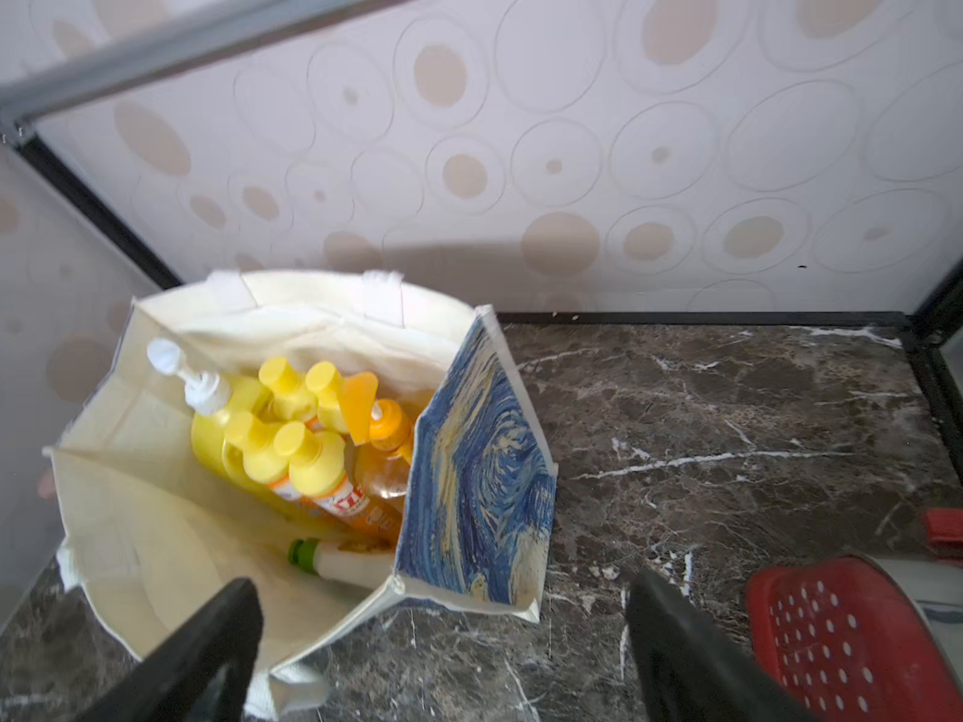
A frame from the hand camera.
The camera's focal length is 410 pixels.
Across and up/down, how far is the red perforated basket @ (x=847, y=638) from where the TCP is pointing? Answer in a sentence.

Aligning the claw with the red perforated basket @ (x=847, y=638) in the gripper's own frame takes 233 millimeters right and 151 millimeters down.

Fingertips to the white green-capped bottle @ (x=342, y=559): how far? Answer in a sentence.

The distance separating the white green-capped bottle @ (x=342, y=559) from the fingertips is 348 millimeters.

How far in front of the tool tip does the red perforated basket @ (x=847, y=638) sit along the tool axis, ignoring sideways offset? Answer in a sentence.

Measured along the approach axis, the fingertips are short of the red perforated basket @ (x=847, y=638) by 84 millimeters.

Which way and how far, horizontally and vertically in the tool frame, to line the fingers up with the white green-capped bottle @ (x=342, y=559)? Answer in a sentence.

Aligning the claw with the white green-capped bottle @ (x=342, y=559) in the gripper's frame takes 101 millimeters left and 253 millimeters down.

